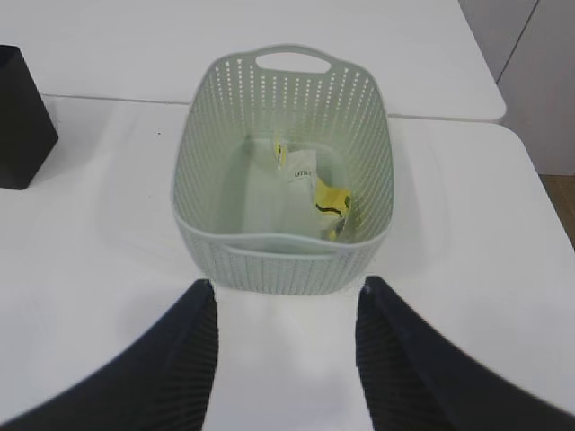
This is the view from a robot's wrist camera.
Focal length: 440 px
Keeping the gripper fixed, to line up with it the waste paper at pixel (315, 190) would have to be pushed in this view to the left.
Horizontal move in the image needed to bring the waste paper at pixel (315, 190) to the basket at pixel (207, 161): left.
